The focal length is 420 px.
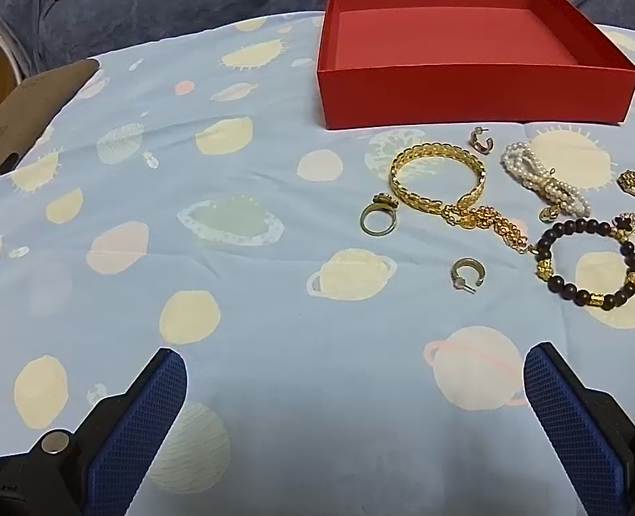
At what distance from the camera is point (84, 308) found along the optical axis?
226 mm

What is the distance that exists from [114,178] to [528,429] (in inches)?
12.36

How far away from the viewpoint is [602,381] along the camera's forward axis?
156 mm

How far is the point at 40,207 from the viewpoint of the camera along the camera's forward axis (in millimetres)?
291

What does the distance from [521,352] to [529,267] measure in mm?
49

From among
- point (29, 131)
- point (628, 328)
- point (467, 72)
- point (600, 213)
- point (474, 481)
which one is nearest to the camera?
point (474, 481)

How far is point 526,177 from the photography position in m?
0.230

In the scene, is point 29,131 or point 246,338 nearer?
point 246,338

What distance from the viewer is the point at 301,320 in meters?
0.203

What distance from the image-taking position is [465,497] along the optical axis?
14.1 cm

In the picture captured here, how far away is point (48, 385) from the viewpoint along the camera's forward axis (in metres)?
0.198

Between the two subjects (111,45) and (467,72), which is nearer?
(467,72)

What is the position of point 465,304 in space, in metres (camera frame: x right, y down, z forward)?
(0.072, 0.023, 0.194)

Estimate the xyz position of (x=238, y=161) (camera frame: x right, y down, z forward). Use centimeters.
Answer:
(-5.6, -6.6, 28.2)

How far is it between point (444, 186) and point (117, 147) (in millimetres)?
264

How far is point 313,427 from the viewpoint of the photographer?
0.171 metres

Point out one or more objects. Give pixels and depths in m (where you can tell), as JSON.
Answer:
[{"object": "gold bangle", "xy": [437, 177]}, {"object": "gold ring", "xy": [379, 218]}, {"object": "brown notebook", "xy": [18, 127], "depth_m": 0.370}, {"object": "pearl strand", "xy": [545, 181]}, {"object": "dark bead bracelet", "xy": [589, 262]}, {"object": "empty red box", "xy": [474, 96], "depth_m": 0.255}]

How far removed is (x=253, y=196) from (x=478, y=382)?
170 millimetres
